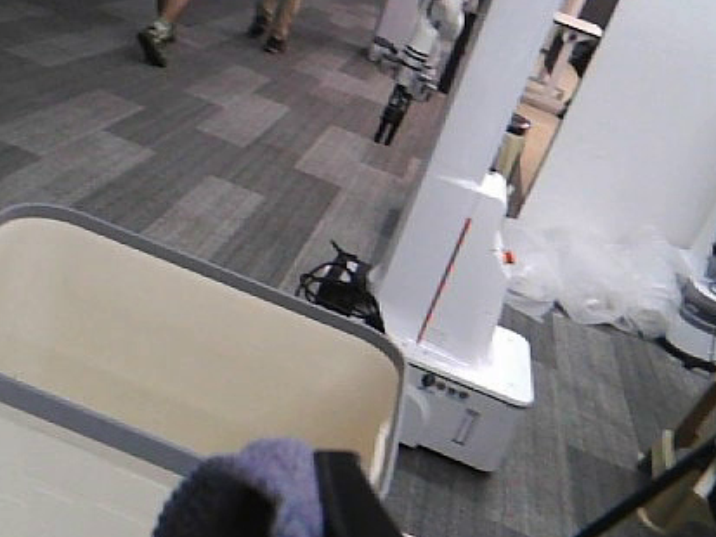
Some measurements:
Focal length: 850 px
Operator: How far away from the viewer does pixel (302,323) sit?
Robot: 0.73 meters
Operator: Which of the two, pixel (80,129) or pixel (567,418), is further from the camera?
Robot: pixel (80,129)
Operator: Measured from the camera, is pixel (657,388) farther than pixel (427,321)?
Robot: yes
